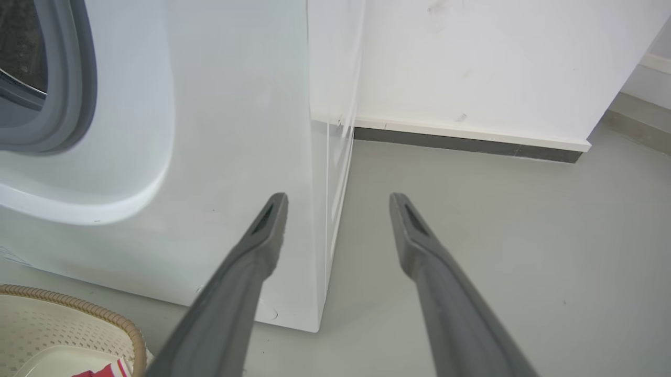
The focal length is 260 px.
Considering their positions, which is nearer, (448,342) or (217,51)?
(448,342)

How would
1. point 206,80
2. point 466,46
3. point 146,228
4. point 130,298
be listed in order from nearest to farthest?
point 206,80 < point 146,228 < point 130,298 < point 466,46

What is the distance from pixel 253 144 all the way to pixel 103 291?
50.4cm

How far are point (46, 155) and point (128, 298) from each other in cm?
30.8

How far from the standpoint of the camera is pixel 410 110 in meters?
0.750

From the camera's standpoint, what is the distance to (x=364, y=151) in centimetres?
79.4

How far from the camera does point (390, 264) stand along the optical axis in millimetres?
510

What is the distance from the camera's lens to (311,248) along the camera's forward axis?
9.19 inches

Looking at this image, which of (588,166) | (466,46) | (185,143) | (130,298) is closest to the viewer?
(185,143)

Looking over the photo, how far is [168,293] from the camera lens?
385 millimetres

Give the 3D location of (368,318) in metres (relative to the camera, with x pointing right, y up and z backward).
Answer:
(0.058, -0.223, -0.434)

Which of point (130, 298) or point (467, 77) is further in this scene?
point (467, 77)

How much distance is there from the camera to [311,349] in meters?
0.397

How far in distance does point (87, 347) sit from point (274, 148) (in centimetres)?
47.1

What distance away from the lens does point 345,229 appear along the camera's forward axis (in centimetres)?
57.5

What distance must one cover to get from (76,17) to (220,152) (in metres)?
0.114

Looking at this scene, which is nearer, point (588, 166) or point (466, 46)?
point (466, 46)

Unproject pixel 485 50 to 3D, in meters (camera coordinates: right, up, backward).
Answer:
(0.367, 0.331, -0.613)

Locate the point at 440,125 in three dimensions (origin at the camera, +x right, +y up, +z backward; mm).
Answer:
(313, 179, -755)

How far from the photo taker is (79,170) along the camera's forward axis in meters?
0.244

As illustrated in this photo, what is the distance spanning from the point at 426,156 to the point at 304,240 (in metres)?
0.644

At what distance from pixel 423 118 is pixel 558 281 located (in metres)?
0.503

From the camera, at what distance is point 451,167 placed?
2.425 ft
